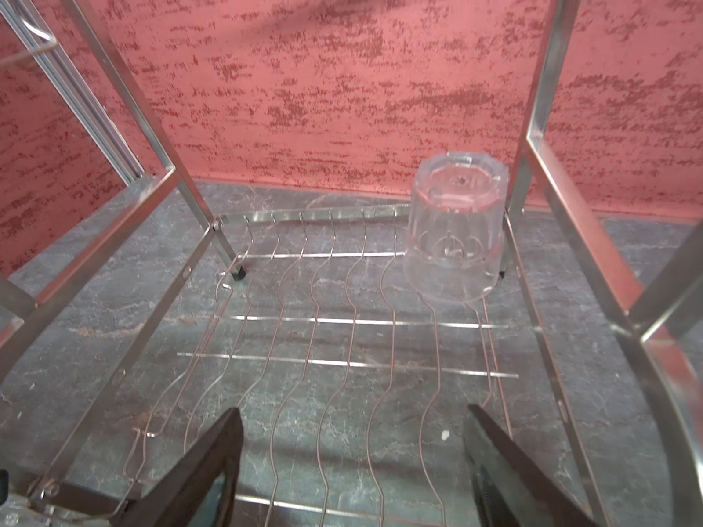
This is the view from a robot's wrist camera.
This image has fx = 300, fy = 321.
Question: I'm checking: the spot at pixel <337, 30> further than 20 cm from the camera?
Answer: Yes.

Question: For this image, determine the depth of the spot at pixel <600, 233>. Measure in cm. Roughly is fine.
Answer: Depth: 15 cm.

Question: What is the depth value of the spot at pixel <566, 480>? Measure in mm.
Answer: I'd estimate 211 mm.

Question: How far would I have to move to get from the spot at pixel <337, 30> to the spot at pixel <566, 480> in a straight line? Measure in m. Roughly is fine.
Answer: About 0.45 m, straight-line.

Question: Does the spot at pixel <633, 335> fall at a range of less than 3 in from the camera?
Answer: No.

